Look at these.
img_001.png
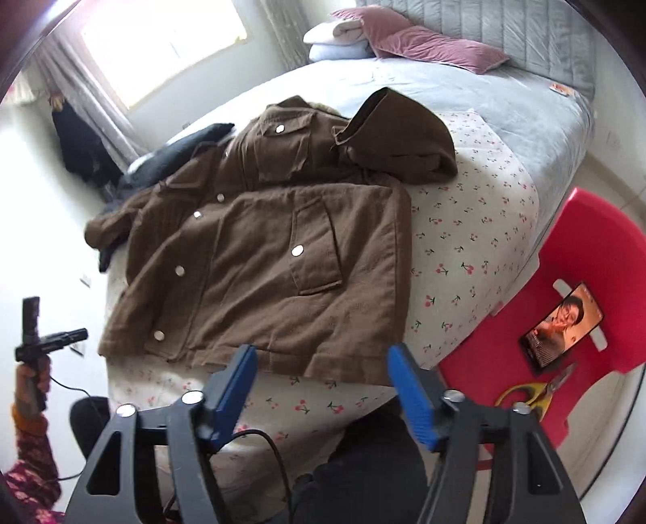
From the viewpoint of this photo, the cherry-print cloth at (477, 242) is 28.4 cm away.
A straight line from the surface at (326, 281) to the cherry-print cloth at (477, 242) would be 20.9 cm long.
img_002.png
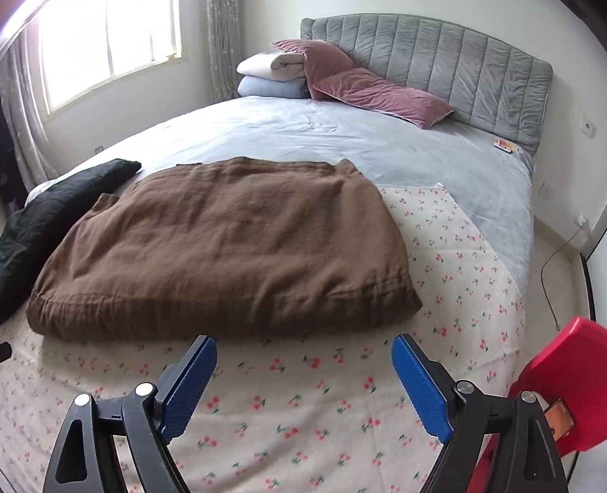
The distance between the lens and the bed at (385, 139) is 67.3 cm.
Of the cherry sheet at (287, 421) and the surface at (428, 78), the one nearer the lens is the cherry sheet at (287, 421).
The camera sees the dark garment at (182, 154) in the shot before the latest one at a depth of 61.7 cm.
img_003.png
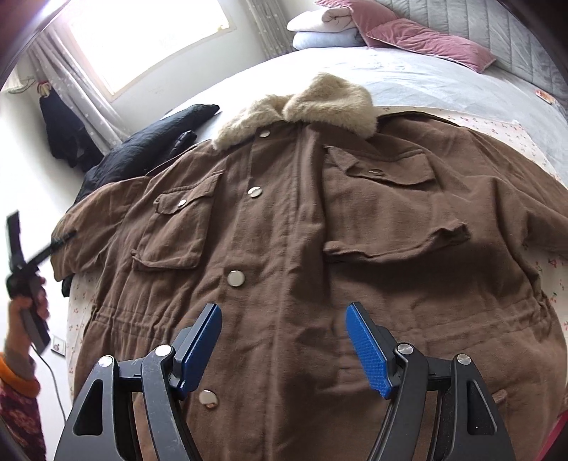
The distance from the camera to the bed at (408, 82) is 36.5 cm.
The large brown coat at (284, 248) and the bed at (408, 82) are 55.8 cm apart.
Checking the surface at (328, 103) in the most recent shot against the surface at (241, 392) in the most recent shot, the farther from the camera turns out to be the surface at (328, 103) in the most recent shot.
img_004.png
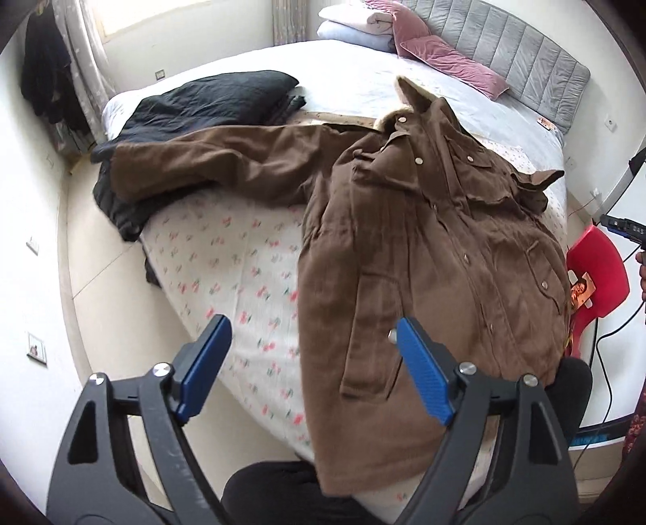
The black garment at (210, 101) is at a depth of 46.1 cm.
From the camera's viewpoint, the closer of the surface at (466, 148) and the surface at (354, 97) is the surface at (466, 148).
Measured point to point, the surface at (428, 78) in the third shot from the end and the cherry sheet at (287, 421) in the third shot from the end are 155.3 cm apart.
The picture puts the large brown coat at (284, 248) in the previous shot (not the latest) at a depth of 17.8 cm.
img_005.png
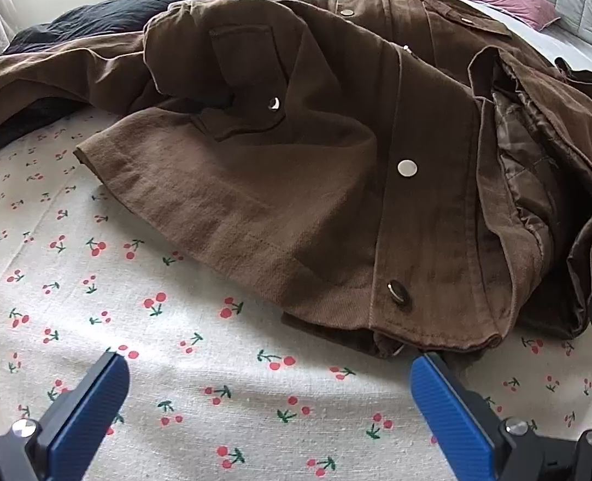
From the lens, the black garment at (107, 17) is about 38.5 cm away.
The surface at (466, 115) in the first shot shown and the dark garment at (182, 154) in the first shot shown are 82.2 cm apart.
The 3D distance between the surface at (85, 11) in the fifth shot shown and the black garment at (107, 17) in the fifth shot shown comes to 11.7 cm.
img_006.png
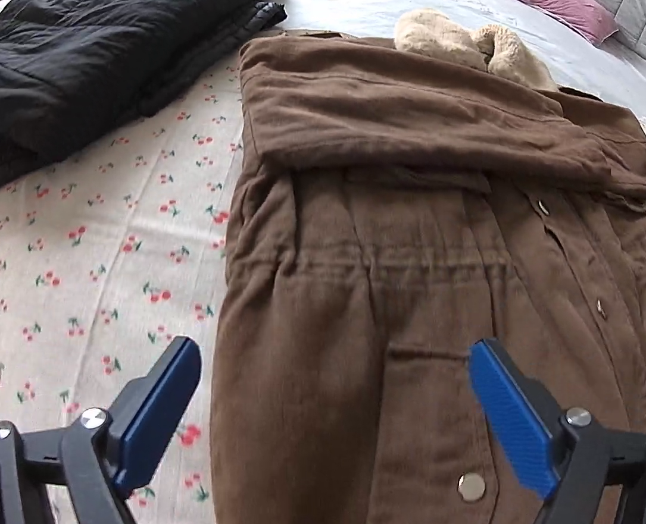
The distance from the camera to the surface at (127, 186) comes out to 25.2 cm.
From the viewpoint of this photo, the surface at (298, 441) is 14.7 cm away.
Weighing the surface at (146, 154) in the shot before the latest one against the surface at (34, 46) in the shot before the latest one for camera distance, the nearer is the surface at (146, 154) in the shot before the latest one.
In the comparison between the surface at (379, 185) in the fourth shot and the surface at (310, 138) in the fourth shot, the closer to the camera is the surface at (379, 185) in the fourth shot.
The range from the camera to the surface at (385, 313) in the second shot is 23.0 cm.
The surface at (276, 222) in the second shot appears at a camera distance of 31.2 cm.
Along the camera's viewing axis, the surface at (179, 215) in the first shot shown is 40.7 cm out.
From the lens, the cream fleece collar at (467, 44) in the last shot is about 35.5 cm away.
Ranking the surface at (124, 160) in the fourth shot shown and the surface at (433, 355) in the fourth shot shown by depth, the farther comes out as the surface at (124, 160) in the fourth shot shown.
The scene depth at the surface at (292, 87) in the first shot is 88.6 cm.
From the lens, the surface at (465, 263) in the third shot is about 12.0 cm away.
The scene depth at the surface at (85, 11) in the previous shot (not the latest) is 41.9 cm.
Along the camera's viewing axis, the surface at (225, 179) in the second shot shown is 39.0 cm out.
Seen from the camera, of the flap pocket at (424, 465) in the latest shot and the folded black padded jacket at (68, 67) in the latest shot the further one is the folded black padded jacket.
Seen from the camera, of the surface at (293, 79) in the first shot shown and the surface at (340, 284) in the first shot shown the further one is the surface at (293, 79) in the first shot shown.
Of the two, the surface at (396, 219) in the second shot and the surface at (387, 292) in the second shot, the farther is the surface at (396, 219) in the second shot.
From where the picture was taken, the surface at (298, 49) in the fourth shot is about 106.4 cm away.
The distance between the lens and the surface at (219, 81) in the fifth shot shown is 26.5 cm.
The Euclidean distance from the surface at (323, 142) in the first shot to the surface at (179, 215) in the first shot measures 29.3 cm.
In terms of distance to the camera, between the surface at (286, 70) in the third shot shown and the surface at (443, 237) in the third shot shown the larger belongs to the surface at (286, 70) in the third shot shown.
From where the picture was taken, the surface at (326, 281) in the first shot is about 26.0 cm away.
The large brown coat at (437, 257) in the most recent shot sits 22.8 cm from the camera.
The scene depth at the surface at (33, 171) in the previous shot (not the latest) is 24.8 cm.
